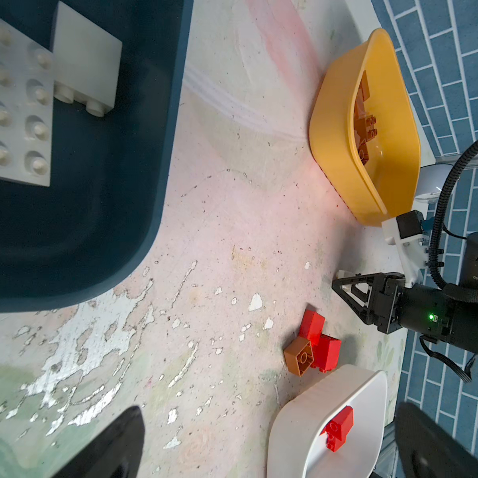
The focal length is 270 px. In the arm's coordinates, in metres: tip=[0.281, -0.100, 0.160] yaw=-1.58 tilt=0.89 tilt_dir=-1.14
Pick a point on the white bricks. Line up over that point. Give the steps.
White bricks: at (0, 95)
Spot straight below the gripper: (117, 311)
Gap right in the image ≈ -0.050 m
Gap up in the image ≈ 0.116 m
Image right, in the arm's axes = (cos(yaw), sin(yaw)) = (cos(-1.58), sin(-1.58)) = (-0.009, -1.000)
Image up, in the arm's axes = (-sin(yaw), cos(yaw)) = (1.000, -0.009)
Move = gap right × image right + gap up × image up = -0.050 × (-0.009, -1.000) + 0.116 × (1.000, -0.009) = (0.116, 0.049) m
Goal = tip + move = (0.281, -0.100) + (0.116, 0.049) = (0.397, -0.051) m
Distance to move = √(0.116² + 0.049²) = 0.126 m
Lined up already (within 0.02 m)? 0.126 ≥ 0.02, so no
